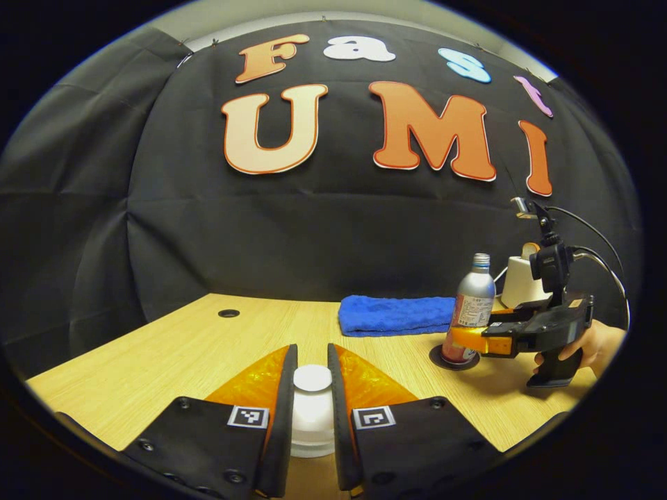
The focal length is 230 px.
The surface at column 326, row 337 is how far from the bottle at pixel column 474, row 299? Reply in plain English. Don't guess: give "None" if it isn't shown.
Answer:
Straight-line distance, the bottle at pixel column 474, row 299 to the surface at column 326, row 337: 290 millimeters.
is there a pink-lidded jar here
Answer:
no
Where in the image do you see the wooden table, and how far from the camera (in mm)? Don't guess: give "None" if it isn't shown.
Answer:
column 175, row 361, 248 millimeters
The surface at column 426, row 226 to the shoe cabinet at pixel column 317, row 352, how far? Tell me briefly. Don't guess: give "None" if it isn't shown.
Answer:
None
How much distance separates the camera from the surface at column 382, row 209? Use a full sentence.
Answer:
The distance between the lens and the surface at column 382, row 209 is 548 millimeters.
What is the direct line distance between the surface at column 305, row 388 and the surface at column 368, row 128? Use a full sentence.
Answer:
distance from the surface at column 305, row 388 to the surface at column 368, row 128 is roughly 612 millimeters
